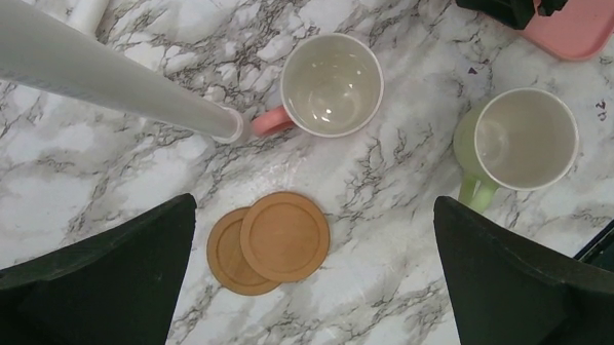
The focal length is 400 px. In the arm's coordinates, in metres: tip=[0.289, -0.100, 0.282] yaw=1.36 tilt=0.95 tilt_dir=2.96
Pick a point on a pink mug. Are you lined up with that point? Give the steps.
Pink mug: at (332, 77)
Where the gripper would land if lowered vertically: (335, 191)
Error right in the picture ≈ -0.003 m
Error up in the picture ≈ 0.113 m
Picture right, in the arm's axes = (cos(yaw), sin(yaw)) = (cos(1.36), sin(1.36)) = (0.209, 0.978)
Picture up, in the arm's axes = (-sin(yaw), cos(yaw)) = (-0.978, 0.209)
Move = error right × picture right + error up × picture up = -0.003 × (0.209, 0.978) + 0.113 × (-0.978, 0.209) = (-0.111, 0.021) m
New position = tip + move = (0.289, -0.100) + (-0.111, 0.021) = (0.178, -0.079) m
Distance to move = √((-0.111)² + 0.021²) = 0.113 m
Lined up (within 0.02 m)? 0.113 ≥ 0.02, so no
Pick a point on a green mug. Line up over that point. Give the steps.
Green mug: at (516, 142)
Where the gripper would land if lowered vertically: (335, 191)
Error right in the picture ≈ 0.177 m
Error up in the picture ≈ 0.049 m
Picture right, in the arm's axes = (cos(yaw), sin(yaw)) = (cos(1.36), sin(1.36)) = (0.209, 0.978)
Picture up, in the arm's axes = (-sin(yaw), cos(yaw)) = (-0.978, 0.209)
Move = error right × picture right + error up × picture up = 0.177 × (0.209, 0.978) + 0.049 × (-0.978, 0.209) = (-0.011, 0.183) m
New position = tip + move = (0.289, -0.100) + (-0.011, 0.183) = (0.278, 0.083) m
Distance to move = √((-0.011)² + 0.183²) = 0.183 m
Lined up before moving (within 0.02 m)? 0.183 ≥ 0.02, so no
